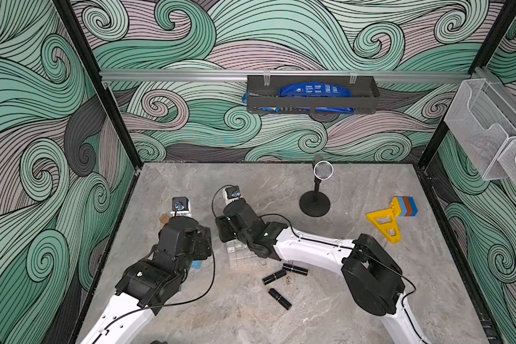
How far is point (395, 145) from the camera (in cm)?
122.7
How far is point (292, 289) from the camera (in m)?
0.899
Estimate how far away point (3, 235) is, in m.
0.641
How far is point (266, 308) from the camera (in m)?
0.863
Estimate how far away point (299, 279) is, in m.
0.917
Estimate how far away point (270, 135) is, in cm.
118.1
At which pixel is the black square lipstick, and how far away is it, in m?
(287, 305), 0.853 m
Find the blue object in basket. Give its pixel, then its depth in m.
(301, 90), 0.944 m
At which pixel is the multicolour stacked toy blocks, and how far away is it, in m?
(407, 206), 1.061 m
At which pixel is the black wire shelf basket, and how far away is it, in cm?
(267, 94), 94.6 cm
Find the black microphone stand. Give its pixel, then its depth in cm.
(315, 203), 109.2 cm
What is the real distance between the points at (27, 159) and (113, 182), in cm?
39.1
